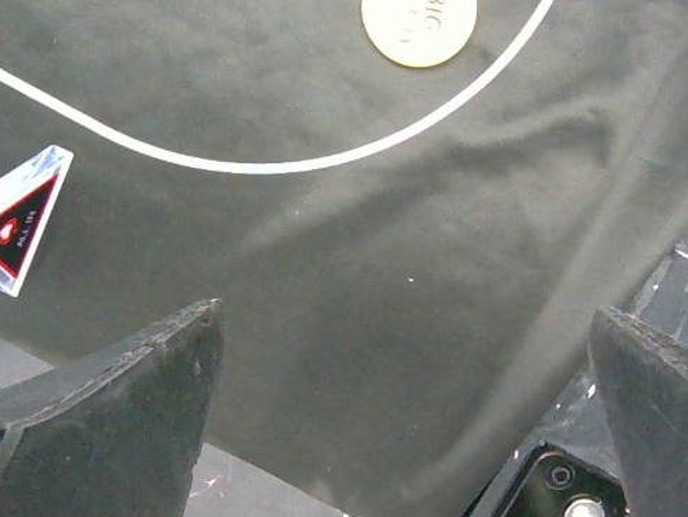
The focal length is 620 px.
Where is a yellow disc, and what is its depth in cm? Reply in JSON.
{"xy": [422, 7], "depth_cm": 27.1}
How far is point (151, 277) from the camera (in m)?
0.28
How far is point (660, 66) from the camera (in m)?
0.28
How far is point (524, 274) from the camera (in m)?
0.29
